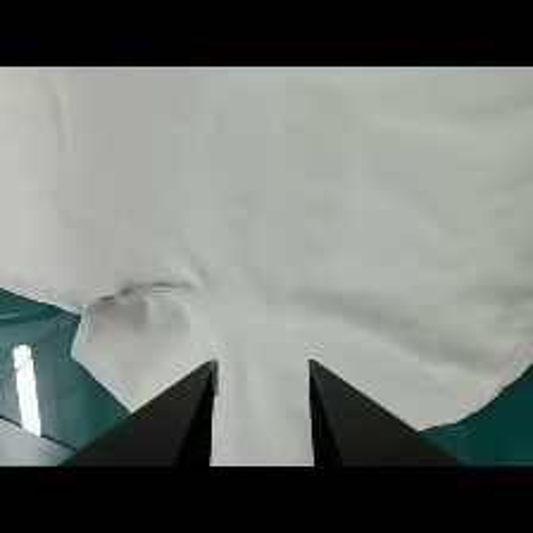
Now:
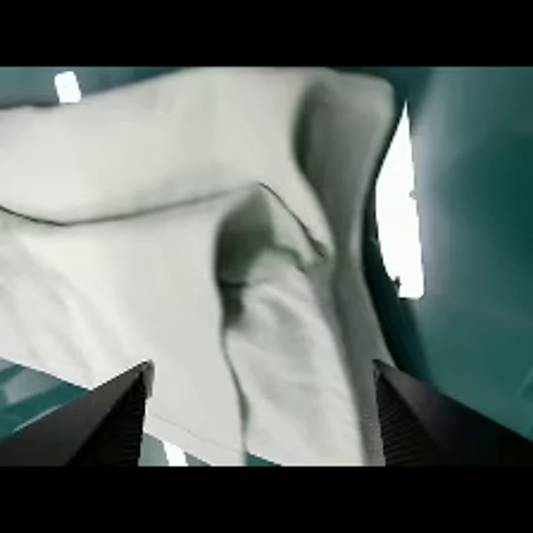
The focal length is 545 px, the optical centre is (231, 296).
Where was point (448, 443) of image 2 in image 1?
on the gripper
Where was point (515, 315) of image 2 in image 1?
out of view
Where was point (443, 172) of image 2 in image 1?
out of view
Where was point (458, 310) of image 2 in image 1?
out of view
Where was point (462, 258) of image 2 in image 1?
out of view
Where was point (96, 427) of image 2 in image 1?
on the gripper
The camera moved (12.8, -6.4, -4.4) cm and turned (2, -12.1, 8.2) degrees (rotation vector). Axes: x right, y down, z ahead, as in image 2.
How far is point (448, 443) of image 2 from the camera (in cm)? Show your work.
Match in image 1: it moves with the camera, so can't triangulate
Depth by eye ≈ 11.4 cm
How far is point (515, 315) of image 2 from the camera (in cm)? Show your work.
Match in image 1: out of view, so can't triangulate
Depth by eye ≈ 22.2 cm
